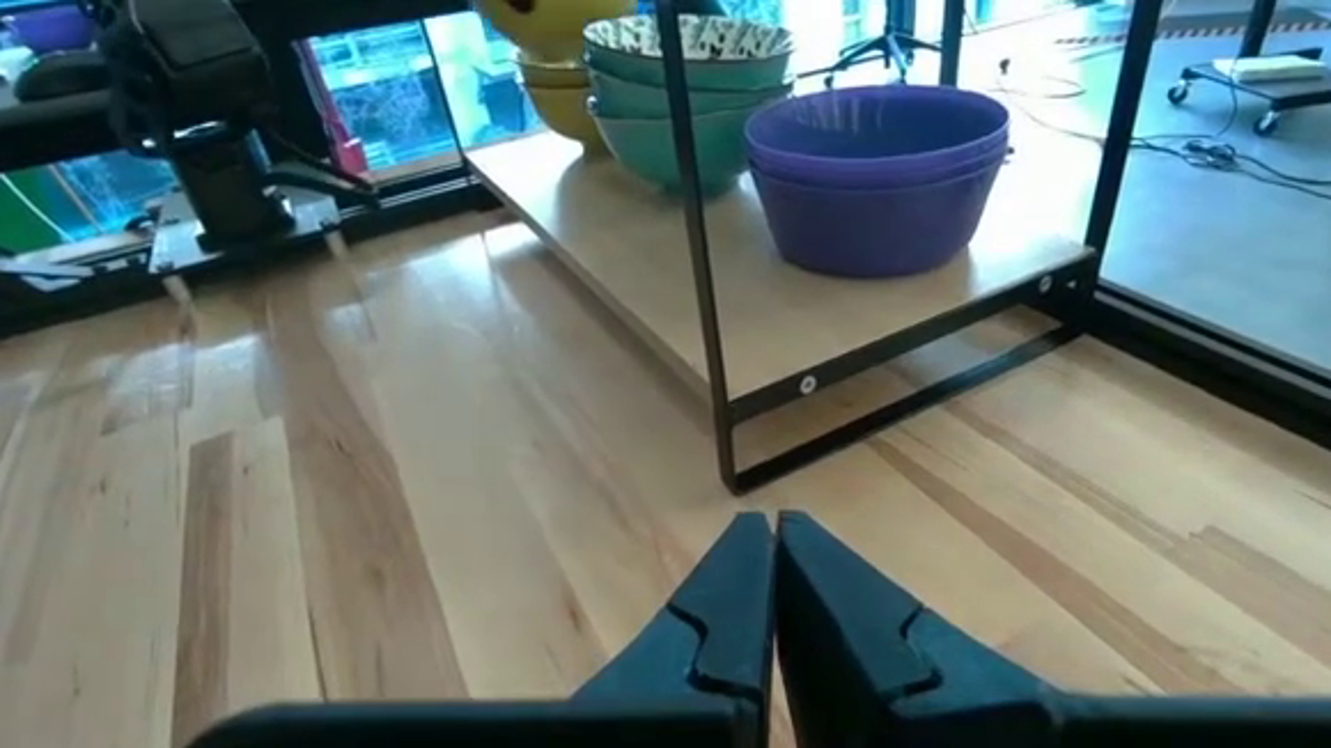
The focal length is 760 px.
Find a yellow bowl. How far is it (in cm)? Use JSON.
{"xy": [567, 118], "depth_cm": 48.5}
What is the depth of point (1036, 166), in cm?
263.4
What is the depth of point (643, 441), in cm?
33.2
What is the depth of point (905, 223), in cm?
30.6
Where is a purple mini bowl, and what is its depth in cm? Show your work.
Position in the image: (854, 232)
Endpoints: (768, 223), (979, 219)
Apparent size = √((979 − 768)² + (223 − 219)²) = 211 px
Real size ≈ 9.1 cm
Distance = focal length × real size ÷ apparent size = 760 × 9.1 ÷ 211 = 32.8 cm
